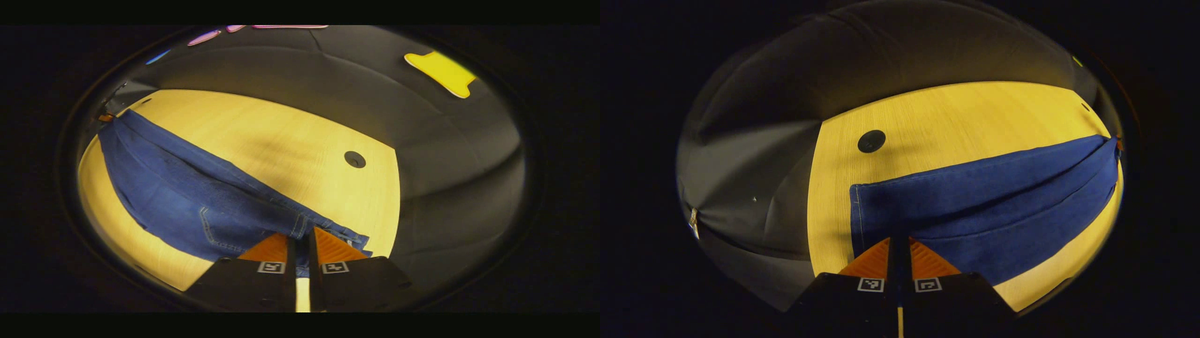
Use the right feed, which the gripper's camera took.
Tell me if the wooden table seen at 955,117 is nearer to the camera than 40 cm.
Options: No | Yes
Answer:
Yes
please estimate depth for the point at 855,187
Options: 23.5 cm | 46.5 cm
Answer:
23.5 cm
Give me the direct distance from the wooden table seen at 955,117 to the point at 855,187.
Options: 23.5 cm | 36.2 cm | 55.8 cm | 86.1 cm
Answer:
23.5 cm
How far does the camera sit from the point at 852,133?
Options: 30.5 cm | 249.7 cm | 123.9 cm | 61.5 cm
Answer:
30.5 cm
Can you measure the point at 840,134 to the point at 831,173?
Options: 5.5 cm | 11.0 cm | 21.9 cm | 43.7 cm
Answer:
11.0 cm
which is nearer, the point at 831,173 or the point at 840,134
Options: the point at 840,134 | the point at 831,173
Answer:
the point at 831,173
